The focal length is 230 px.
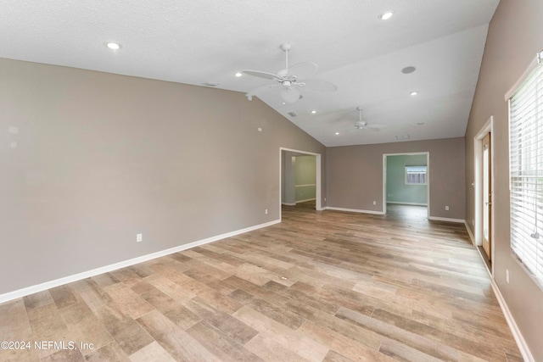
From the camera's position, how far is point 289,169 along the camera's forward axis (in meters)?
9.88

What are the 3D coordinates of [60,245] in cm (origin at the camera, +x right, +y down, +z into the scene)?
(-271, 83, 296)

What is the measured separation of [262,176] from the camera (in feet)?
19.3

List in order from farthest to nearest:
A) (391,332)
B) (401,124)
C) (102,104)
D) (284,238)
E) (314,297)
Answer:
(401,124) → (284,238) → (102,104) → (314,297) → (391,332)

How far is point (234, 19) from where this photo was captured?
237 cm

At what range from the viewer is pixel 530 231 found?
1708 millimetres

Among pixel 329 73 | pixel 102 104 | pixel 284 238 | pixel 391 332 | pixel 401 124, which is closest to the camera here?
pixel 391 332

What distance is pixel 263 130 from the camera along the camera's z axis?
5879 mm

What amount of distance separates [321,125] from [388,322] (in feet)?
18.8

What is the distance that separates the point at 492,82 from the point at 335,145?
594 centimetres

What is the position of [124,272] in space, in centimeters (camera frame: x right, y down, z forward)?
(-211, 131, 329)

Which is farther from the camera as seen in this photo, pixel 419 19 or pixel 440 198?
pixel 440 198

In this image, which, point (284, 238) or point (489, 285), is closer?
point (489, 285)

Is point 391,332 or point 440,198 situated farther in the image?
point 440,198

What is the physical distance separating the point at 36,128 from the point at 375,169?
27.3ft

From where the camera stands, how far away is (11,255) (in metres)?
2.64

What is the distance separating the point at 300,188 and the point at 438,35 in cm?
816

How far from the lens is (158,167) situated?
12.7 feet

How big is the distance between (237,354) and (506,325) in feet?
7.83

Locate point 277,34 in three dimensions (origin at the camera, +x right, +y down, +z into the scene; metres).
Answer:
(0.07, -1.73, 2.71)

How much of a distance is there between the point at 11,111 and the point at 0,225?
4.27ft

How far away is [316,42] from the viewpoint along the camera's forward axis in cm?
296

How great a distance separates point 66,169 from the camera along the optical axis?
118 inches
